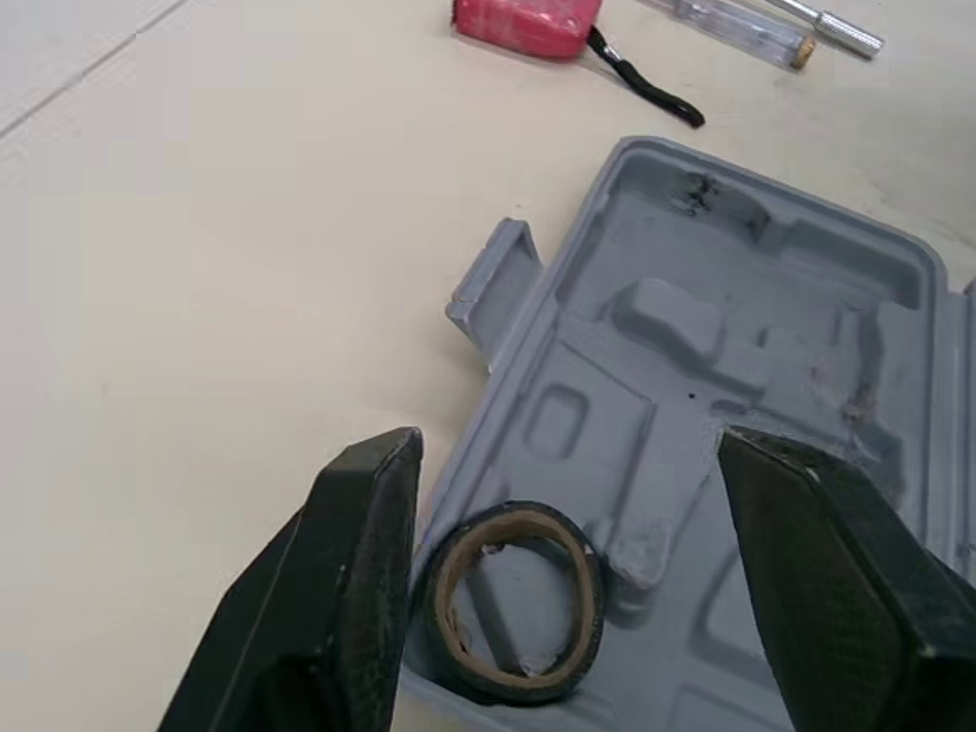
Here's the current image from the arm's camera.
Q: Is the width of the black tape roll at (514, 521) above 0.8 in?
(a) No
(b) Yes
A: (b)
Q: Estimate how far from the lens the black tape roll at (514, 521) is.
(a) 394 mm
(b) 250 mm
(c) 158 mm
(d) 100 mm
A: (c)
